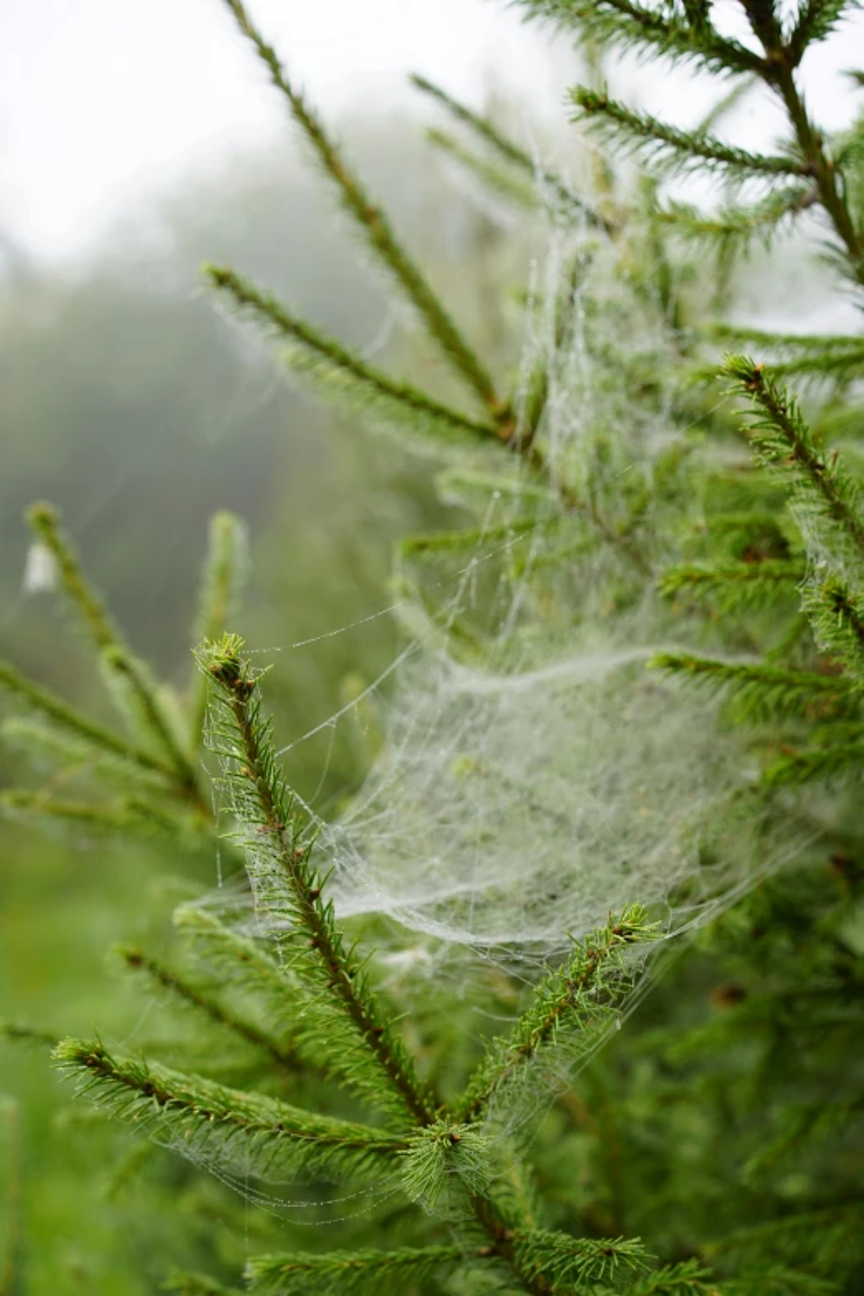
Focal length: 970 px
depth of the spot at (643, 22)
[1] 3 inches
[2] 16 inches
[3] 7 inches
2
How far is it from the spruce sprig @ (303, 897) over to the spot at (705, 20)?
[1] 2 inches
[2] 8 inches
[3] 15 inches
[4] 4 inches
3
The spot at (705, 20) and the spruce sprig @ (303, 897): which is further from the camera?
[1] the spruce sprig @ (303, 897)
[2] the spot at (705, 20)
2
